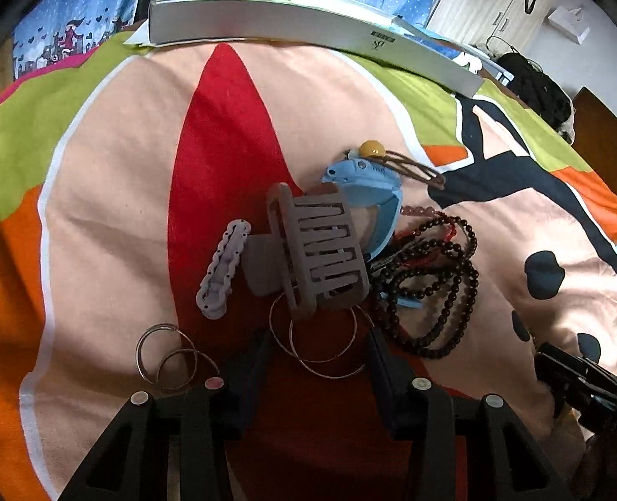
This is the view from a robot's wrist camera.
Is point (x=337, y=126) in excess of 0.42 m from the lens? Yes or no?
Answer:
no
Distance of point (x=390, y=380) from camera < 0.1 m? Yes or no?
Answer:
yes
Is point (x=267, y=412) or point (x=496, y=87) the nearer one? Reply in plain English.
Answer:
Point (x=267, y=412) is the nearer one.
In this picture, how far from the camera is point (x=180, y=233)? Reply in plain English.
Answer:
Its depth is about 0.118 m.
